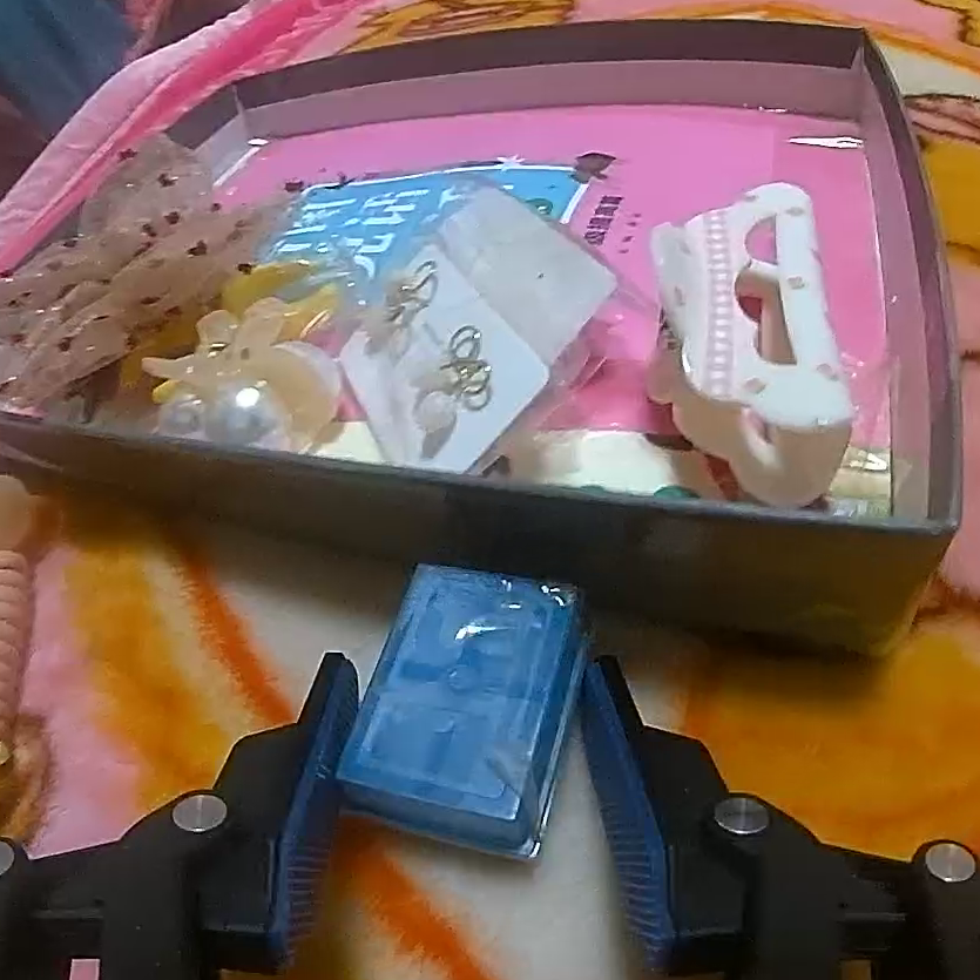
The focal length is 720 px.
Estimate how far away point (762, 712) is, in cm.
11.4
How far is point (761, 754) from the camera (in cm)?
10.9
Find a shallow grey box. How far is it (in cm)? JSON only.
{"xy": [843, 582], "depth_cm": 9.8}
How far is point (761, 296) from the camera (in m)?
0.130
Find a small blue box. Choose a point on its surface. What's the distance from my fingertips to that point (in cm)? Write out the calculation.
Where the fingertips would meet: at (474, 697), depth ~ 12.9 cm
Small blue box: at (452, 752), depth ~ 10.1 cm
Ahead = object depth - fingertip depth = 10.1 - 12.9 = -2.8 cm
Right of the fingertips ~ -0.3 cm
Down from the fingertips ~ 0.1 cm
Straight-line distance = sqrt(ahead**2 + right**2 + down**2) = sqrt((-2.8)**2 + (-0.3)**2 + 0.1**2) = 2.8 cm
